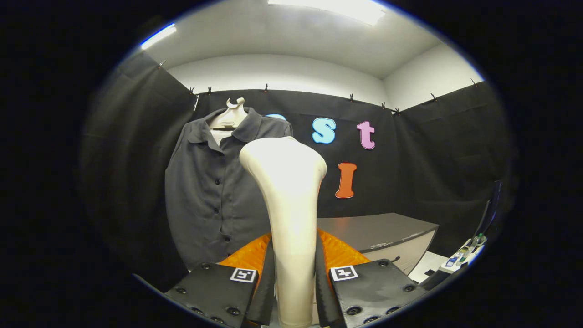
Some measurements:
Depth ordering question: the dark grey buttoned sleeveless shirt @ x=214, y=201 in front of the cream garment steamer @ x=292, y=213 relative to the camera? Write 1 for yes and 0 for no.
0
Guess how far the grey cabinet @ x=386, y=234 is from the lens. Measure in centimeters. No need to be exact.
~42 centimeters
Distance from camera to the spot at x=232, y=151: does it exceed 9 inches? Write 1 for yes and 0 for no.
1
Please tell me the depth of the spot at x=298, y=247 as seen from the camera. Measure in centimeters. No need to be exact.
~9 centimeters
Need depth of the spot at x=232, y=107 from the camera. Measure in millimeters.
~474 millimeters
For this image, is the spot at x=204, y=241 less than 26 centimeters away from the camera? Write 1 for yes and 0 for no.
0
